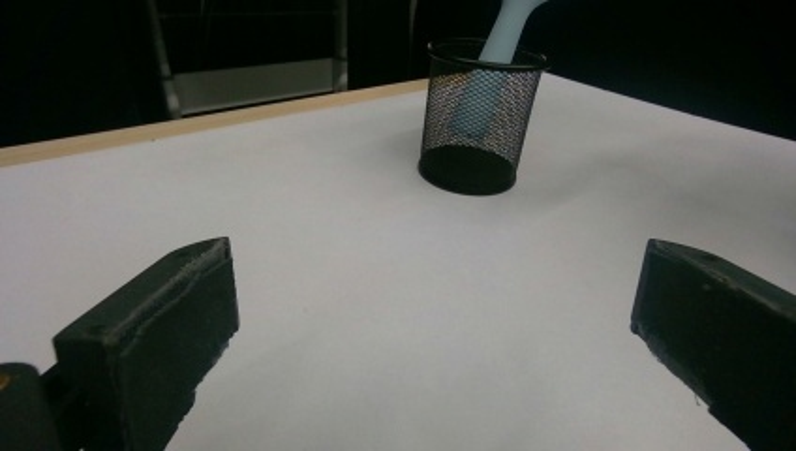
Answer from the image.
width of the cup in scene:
0.08 m
